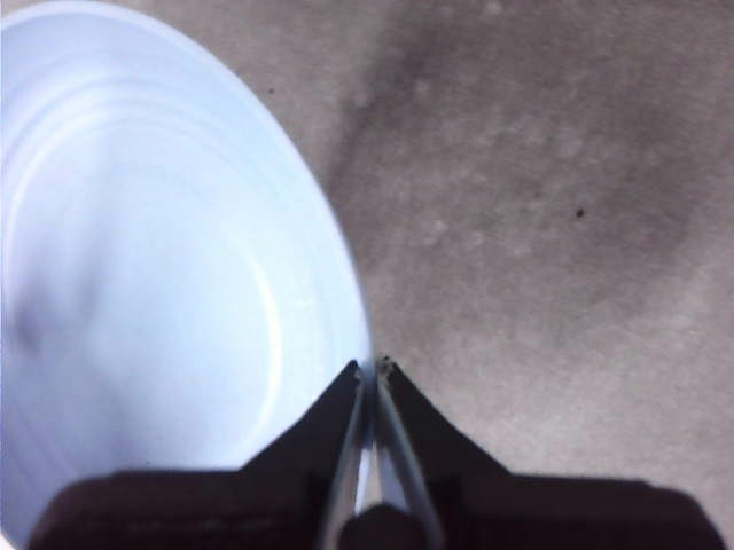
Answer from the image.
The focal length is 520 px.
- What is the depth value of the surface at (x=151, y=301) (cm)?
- The camera sees the surface at (x=151, y=301) at a depth of 18.1 cm.
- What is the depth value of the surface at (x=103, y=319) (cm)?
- The camera sees the surface at (x=103, y=319) at a depth of 18.8 cm.
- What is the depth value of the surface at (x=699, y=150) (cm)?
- The camera sees the surface at (x=699, y=150) at a depth of 24.3 cm.
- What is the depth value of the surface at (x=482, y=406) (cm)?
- The camera sees the surface at (x=482, y=406) at a depth of 29.6 cm.
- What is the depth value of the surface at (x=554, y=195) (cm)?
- The camera sees the surface at (x=554, y=195) at a depth of 27.3 cm.
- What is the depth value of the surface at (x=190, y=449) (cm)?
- The camera sees the surface at (x=190, y=449) at a depth of 17.9 cm.
